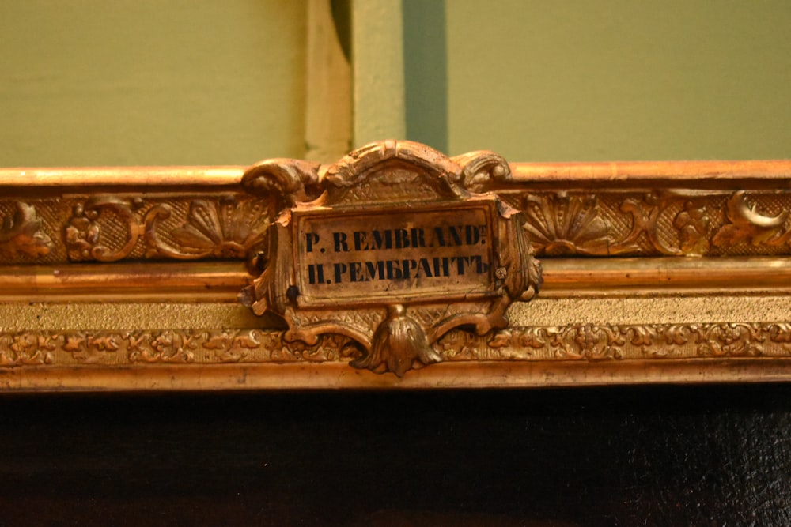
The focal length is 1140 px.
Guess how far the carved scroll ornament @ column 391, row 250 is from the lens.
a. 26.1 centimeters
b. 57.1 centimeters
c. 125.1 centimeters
b.
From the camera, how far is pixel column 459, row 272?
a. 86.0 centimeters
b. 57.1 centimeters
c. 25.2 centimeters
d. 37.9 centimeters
b.
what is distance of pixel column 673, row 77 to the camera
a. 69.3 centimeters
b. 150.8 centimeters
a.
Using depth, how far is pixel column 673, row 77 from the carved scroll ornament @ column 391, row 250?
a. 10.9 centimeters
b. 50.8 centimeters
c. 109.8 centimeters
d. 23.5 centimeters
d.
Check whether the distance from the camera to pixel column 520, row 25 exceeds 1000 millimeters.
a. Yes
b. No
b.
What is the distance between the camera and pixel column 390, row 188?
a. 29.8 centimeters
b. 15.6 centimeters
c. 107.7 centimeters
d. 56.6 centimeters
d.
